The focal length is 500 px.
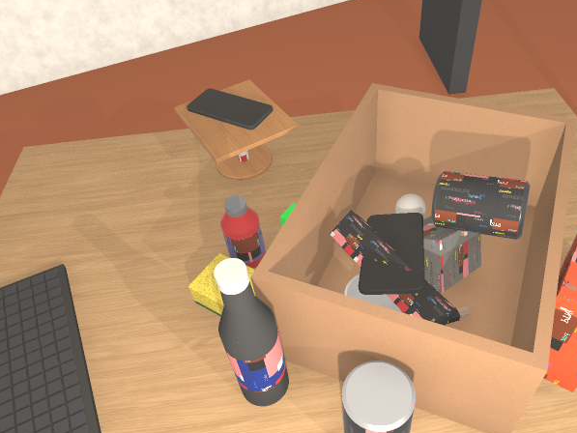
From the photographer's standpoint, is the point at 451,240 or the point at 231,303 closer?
the point at 231,303

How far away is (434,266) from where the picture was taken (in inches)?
23.93

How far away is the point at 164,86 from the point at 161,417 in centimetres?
218.0

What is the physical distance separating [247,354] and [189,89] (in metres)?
2.183

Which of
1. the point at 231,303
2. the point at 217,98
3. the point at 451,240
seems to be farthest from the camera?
the point at 217,98

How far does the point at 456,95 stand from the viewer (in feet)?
7.445

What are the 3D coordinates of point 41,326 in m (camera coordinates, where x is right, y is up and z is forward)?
(-0.335, -0.150, 0.710)

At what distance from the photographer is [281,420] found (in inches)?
23.41

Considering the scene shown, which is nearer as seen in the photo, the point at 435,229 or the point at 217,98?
the point at 435,229

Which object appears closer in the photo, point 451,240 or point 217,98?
point 451,240

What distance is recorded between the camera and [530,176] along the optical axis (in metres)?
0.743

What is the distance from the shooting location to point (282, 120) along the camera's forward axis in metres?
0.842

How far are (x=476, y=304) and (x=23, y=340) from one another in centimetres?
61.5

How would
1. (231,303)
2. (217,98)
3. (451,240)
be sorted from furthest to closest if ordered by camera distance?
(217,98) > (451,240) > (231,303)

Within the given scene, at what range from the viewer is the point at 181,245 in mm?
808

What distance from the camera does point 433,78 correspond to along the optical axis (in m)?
2.382

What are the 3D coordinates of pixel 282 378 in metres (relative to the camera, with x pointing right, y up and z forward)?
(-0.007, -0.192, 0.592)

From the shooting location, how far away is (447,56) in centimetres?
222.2

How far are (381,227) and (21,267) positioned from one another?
563 millimetres

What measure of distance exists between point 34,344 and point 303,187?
0.461m

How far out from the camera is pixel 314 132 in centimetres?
97.9

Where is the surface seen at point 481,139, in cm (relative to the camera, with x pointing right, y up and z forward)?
(29.3, 11.7, 73.7)

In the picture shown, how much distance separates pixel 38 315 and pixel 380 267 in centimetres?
48.4
